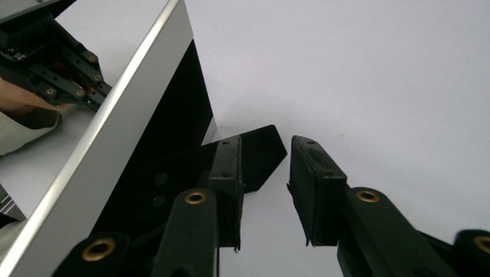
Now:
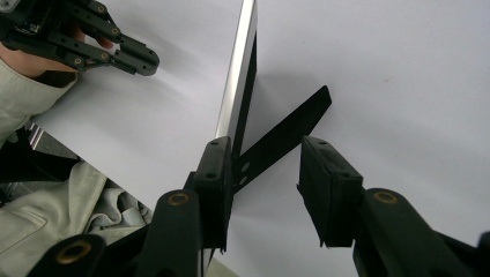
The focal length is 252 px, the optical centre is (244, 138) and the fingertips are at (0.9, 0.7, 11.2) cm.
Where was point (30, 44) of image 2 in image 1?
[7, 67]
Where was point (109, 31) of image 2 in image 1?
[92, 77]
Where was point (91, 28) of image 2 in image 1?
[78, 72]
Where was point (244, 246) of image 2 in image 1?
out of view
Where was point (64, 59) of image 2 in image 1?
[36, 87]
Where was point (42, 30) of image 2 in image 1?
[26, 60]
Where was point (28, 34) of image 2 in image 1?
[10, 59]
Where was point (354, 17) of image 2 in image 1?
[309, 83]
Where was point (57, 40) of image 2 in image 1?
[37, 71]
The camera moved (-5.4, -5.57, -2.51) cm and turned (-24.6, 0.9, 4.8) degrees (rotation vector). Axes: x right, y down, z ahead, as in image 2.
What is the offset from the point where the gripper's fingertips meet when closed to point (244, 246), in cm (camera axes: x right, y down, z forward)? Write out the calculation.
Match in image 1: out of view, so can't triangulate
Estimated depth ≈ 27.5 cm
Right of the camera = (x - centre x) * depth / focal length = (244 - 244) * 27.5 / 252 = 0.0 cm
Down from the camera = (y - centre y) * depth / focal length = (246 - 138) * 27.5 / 252 = 11.8 cm
From the fingertips = (right, down, depth) - fingertips = (0.0, 11.8, 27.5) - (0.9, 0.7, 11.2) = (-0.9, 11.1, 16.3) cm
Between the fingers? no
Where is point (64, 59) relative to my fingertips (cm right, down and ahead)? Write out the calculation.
Match in image 1: (36, 87)
Lens distortion: small
Corrected for the turn = (36, 87) rotated by (24.6, -0.9, -4.8) degrees = (-21, -23)
Parallax in x = -21 - 64 = -85 px
Pixels from centre = -21 - 244 = -265 px
Depth = (focal length * move right - pixels from centre * move ahead) / parallax = (252 * (-5.4) - (-265) * (-2.51)) / (-85) = (-1360.8 - 665.15) / (-85) = -2025.95 / (-85) = 23.8 cm
Right of the camera ≈ -17.3 cm
Down from the camera ≈ -7.6 cm
From the fingertips = (right, down, depth) - fingertips = (-17.3, -7.6, 23.8) - (0.9, 0.7, 11.2) = (-18.2, -8.3, 12.6) cm
Between the fingers? no
